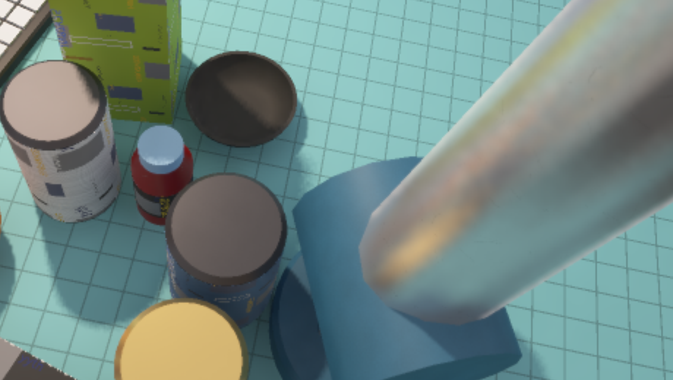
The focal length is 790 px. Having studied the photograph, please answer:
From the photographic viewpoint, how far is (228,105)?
2.060 ft

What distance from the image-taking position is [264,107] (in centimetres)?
63.3

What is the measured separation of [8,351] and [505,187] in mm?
349

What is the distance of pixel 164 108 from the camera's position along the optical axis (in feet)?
1.951

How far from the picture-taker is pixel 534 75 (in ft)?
0.968

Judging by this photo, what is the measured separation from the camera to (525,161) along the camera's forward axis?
306 millimetres

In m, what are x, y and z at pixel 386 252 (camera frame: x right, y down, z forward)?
(0.025, 0.031, 0.405)

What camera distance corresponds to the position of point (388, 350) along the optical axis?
41.4cm

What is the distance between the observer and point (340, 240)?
0.444 m

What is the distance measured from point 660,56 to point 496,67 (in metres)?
0.452

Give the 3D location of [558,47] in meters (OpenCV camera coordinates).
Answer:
(0.079, -0.051, 0.283)

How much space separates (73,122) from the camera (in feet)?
1.542
